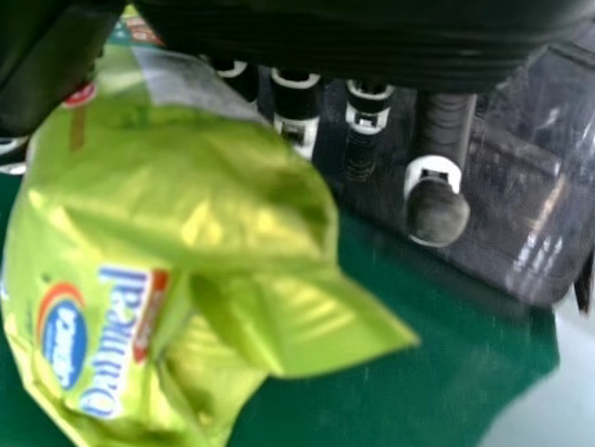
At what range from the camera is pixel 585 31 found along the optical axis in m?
0.171

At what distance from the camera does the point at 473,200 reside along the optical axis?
201 mm

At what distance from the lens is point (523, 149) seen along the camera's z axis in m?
0.189

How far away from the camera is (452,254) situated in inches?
8.19

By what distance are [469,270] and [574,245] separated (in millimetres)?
45

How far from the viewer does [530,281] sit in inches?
7.71

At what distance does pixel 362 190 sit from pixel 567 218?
0.086 m

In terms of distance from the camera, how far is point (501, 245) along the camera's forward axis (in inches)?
7.82

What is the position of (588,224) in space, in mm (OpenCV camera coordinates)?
(114, 1, 184)

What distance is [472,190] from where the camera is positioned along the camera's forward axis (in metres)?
0.201

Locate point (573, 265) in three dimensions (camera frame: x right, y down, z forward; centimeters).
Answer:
(11.1, 1.8, 19.0)

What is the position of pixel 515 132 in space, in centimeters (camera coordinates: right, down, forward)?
(8.5, -3.5, 18.9)

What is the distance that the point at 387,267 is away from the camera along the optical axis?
0.679 feet

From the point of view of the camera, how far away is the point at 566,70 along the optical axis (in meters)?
0.176
